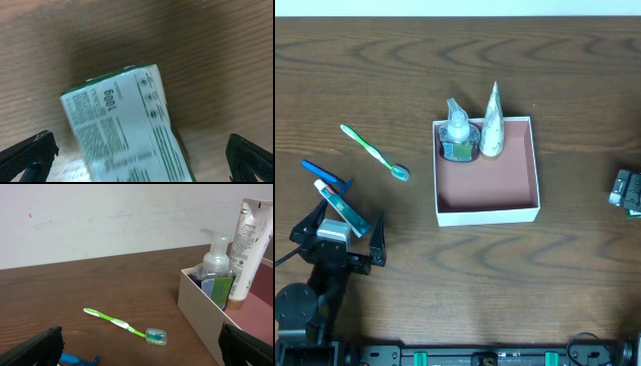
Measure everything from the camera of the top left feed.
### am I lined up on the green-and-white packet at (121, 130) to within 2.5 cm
Yes.

